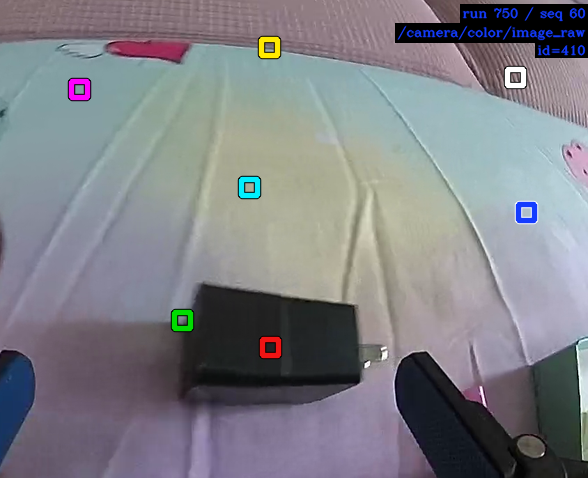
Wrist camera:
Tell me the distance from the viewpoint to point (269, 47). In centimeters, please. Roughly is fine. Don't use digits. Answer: twenty-eight centimetres
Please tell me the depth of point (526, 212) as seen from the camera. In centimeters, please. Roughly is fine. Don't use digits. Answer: twenty-three centimetres
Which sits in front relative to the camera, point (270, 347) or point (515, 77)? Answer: point (270, 347)
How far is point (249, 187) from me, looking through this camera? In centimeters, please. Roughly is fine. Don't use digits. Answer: nineteen centimetres
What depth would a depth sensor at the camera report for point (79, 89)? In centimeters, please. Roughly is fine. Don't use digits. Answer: twenty centimetres
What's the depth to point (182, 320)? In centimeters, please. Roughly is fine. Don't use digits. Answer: fifteen centimetres
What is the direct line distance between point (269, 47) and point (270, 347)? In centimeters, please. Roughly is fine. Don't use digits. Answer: twenty-three centimetres
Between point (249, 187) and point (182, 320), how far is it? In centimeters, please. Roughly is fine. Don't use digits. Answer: seven centimetres
